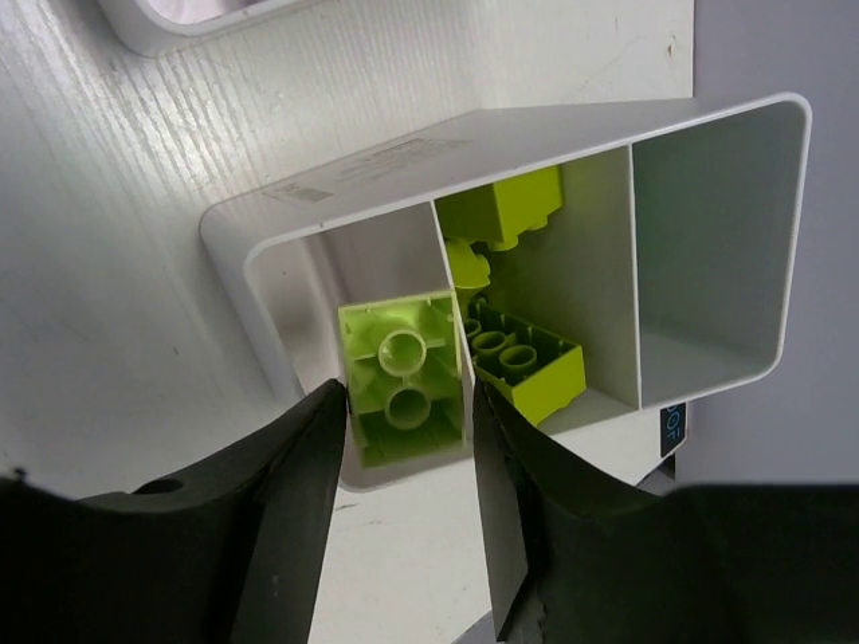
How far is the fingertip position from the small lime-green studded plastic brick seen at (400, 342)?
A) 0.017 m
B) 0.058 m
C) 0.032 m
A)

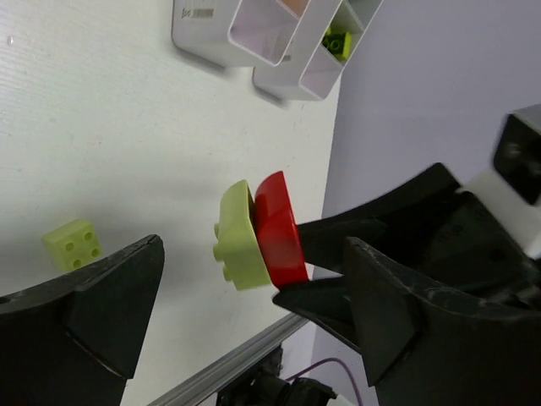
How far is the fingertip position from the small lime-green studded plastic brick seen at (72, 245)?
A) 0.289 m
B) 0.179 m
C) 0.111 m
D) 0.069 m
B)

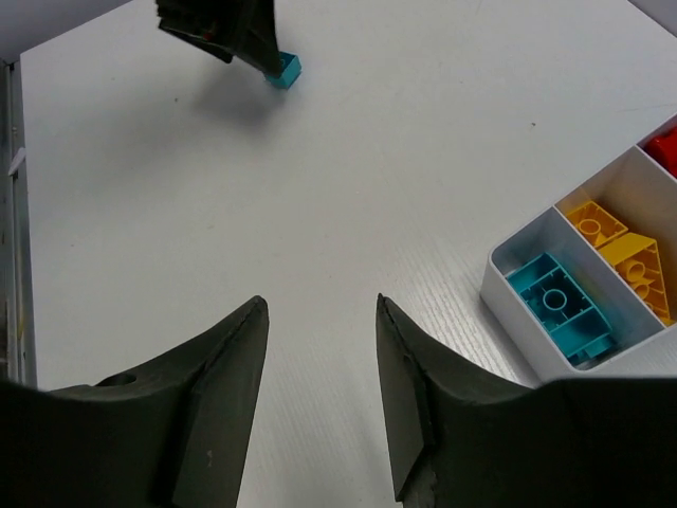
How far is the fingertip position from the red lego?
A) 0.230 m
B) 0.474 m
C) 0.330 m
A)

